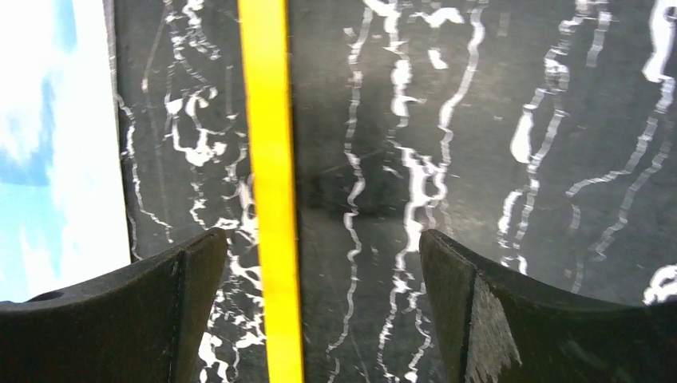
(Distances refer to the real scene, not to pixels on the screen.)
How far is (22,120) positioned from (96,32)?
0.071 meters

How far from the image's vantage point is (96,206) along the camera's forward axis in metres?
0.211

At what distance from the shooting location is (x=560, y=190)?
0.193 meters

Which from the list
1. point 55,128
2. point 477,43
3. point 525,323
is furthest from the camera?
point 55,128

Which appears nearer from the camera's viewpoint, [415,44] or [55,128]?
[415,44]

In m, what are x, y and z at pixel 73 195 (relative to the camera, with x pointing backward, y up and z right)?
(-0.210, 0.000, -0.163)

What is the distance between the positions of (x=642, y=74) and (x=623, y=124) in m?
0.025

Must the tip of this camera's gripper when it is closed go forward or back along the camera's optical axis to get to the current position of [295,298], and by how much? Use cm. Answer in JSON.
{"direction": "forward", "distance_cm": 6.0}

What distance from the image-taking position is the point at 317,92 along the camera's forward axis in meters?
0.188

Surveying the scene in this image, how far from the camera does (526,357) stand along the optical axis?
6.8 centimetres

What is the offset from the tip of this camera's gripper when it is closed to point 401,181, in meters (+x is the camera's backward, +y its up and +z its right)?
(-0.048, 0.025, 0.044)

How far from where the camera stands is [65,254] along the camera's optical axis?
222 mm

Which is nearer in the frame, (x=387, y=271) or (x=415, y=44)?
(x=415, y=44)

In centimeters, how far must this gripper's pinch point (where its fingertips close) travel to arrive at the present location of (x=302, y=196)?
5.9

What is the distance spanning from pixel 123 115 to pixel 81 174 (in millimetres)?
46

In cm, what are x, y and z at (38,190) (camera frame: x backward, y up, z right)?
(-21.0, 0.3, -18.5)

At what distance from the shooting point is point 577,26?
171mm

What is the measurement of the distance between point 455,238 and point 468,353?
4.51 inches

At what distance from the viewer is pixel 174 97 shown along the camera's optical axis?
193mm

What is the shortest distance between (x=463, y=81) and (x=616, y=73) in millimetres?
77

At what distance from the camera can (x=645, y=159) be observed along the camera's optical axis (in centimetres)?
18.5

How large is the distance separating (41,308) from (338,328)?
186mm

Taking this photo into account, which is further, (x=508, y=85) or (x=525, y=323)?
(x=508, y=85)

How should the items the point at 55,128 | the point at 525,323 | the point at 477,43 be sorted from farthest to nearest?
1. the point at 55,128
2. the point at 477,43
3. the point at 525,323

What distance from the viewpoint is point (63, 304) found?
6.7 centimetres

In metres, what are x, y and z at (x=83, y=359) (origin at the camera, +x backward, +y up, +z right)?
(-0.066, -0.032, -0.049)

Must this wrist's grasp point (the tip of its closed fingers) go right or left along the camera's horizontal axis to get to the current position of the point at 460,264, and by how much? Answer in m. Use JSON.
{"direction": "right", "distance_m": 0.044}
